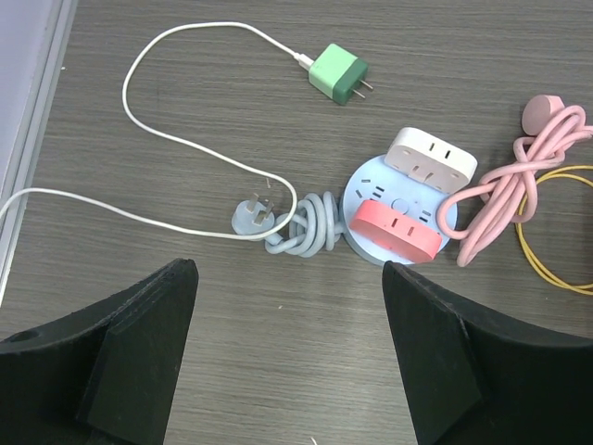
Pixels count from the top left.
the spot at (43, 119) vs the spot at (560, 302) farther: the spot at (43, 119)
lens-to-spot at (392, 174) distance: 0.319 m
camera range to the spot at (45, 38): 0.415 m
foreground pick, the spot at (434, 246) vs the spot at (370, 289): the spot at (434, 246)
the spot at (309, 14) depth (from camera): 0.388 m
